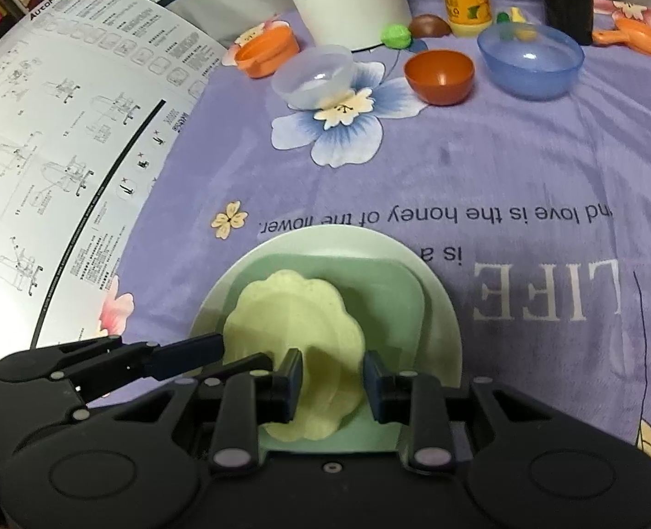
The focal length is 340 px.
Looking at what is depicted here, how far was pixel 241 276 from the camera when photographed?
0.25 meters

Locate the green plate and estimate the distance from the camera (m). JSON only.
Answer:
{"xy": [391, 293], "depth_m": 0.200}

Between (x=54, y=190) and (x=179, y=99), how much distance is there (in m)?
0.26

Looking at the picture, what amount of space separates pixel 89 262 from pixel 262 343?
34.9 cm

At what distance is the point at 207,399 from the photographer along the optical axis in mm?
84

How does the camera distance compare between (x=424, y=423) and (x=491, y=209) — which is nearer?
(x=424, y=423)

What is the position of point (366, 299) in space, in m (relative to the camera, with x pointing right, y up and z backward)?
(0.025, -0.021, -0.208)

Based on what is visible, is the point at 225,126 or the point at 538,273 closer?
the point at 538,273

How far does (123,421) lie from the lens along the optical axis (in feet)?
0.20

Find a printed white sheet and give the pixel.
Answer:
[43, 155]

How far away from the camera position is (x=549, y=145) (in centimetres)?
21.9

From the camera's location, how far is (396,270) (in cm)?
20.3

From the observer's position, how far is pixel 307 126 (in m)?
0.33

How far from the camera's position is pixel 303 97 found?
0.33 meters

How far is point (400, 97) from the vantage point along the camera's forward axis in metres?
0.30

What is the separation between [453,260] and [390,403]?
14.0 cm

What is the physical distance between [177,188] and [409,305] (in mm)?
316

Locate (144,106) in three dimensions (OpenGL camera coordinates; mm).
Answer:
(-291, 256, -452)

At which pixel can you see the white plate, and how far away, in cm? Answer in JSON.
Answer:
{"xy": [449, 334], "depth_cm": 17.3}

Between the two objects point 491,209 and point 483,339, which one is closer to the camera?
point 483,339
